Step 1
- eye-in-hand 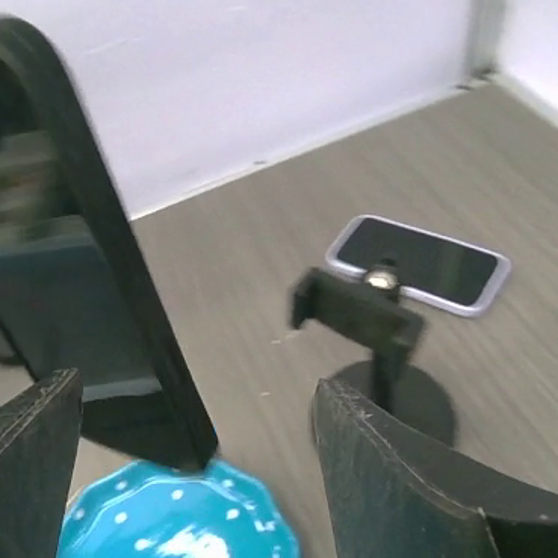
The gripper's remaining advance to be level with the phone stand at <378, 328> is 12.3 centimeters.
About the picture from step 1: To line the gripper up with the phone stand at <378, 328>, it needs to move 9.7 centimeters to the right.
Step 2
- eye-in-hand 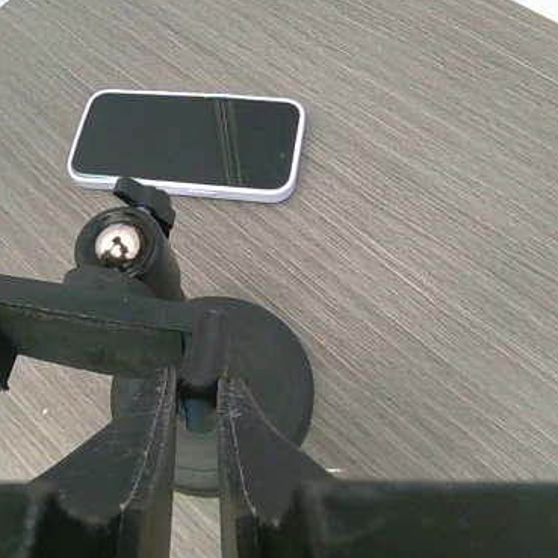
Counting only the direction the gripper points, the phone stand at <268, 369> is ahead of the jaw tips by 10.4 centimeters.
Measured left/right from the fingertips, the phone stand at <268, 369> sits 3.6 centimeters to the right.
